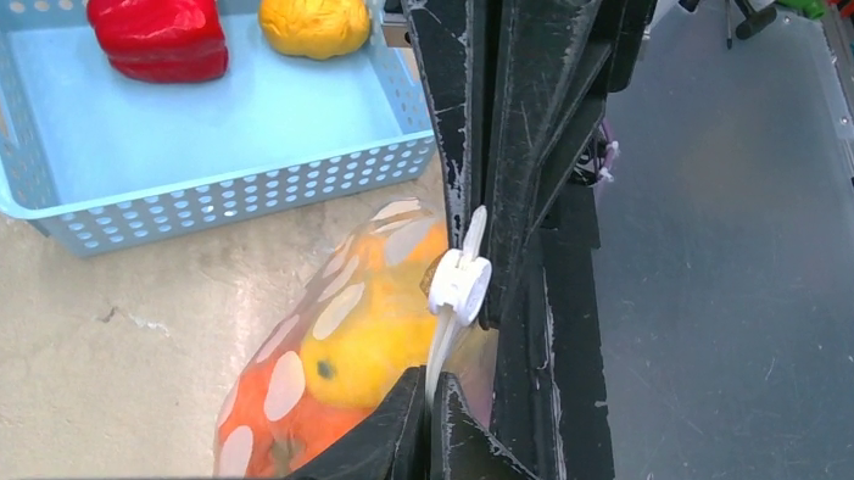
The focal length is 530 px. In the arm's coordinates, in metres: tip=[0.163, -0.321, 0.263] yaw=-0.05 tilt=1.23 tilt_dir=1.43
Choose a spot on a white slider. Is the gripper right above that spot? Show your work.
White slider: pixel (461, 280)
Where the gripper would land: (432, 381)
Error right in the image ≈ -0.004 m
Error up in the image ≈ 0.015 m
Image right, in the arm's axes = (cos(yaw), sin(yaw)) = (cos(-0.05), sin(-0.05)) = (0.999, -0.050)
Image up, in the arm's axes = (-sin(yaw), cos(yaw)) = (0.050, 0.999)
Move = error right × image right + error up × image up = -0.004 × (0.999, -0.050) + 0.015 × (0.050, 0.999) = (-0.003, 0.015) m
Goal = tip + move = (0.163, -0.321) + (-0.003, 0.015) = (0.160, -0.306) m
Length of the move = √((-0.003)² + 0.015²) = 0.015 m
Lined up (within 0.02 m)? 0.015 < 0.02, so yes
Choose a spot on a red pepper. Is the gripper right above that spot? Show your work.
Red pepper: pixel (160, 35)
Where the gripper would land: (432, 381)
Error right in the image ≈ -0.165 m
Error up in the image ≈ 0.276 m
Image right, in the arm's axes = (cos(yaw), sin(yaw)) = (cos(-0.05), sin(-0.05)) = (0.999, -0.050)
Image up, in the arm's axes = (-sin(yaw), cos(yaw)) = (0.050, 0.999)
Move = error right × image right + error up × image up = -0.165 × (0.999, -0.050) + 0.276 × (0.050, 0.999) = (-0.151, 0.284) m
Goal = tip + move = (0.163, -0.321) + (-0.151, 0.284) = (0.012, -0.037) m
Length of the move = √((-0.151)² + 0.284²) = 0.322 m
Lined up (within 0.02 m)? 0.322 ≥ 0.02, so no
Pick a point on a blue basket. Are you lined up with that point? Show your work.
Blue basket: pixel (127, 163)
Where the gripper would land: (432, 381)
Error right in the image ≈ -0.183 m
Error up in the image ≈ 0.200 m
Image right, in the arm's axes = (cos(yaw), sin(yaw)) = (cos(-0.05), sin(-0.05)) = (0.999, -0.050)
Image up, in the arm's axes = (-sin(yaw), cos(yaw)) = (0.050, 0.999)
Move = error right × image right + error up × image up = -0.183 × (0.999, -0.050) + 0.200 × (0.050, 0.999) = (-0.173, 0.209) m
Goal = tip + move = (0.163, -0.321) + (-0.173, 0.209) = (-0.010, -0.112) m
Length of the move = √((-0.173)² + 0.209²) = 0.271 m
Lined up (within 0.02 m)? 0.271 ≥ 0.02, so no
